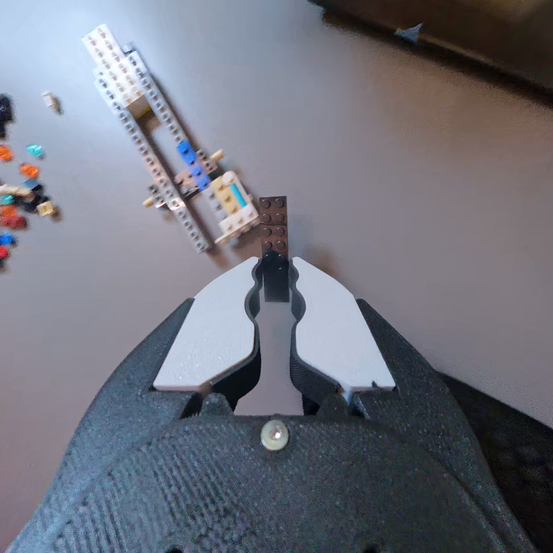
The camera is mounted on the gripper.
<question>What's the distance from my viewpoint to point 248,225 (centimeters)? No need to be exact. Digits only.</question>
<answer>15</answer>
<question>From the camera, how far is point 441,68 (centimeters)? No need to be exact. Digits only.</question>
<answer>15</answer>
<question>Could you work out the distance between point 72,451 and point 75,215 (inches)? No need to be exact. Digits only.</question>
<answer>7</answer>
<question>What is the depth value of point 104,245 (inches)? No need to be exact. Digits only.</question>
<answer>7</answer>
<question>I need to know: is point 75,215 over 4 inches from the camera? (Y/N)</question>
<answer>Y.</answer>
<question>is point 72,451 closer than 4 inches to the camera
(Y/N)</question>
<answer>Y.</answer>
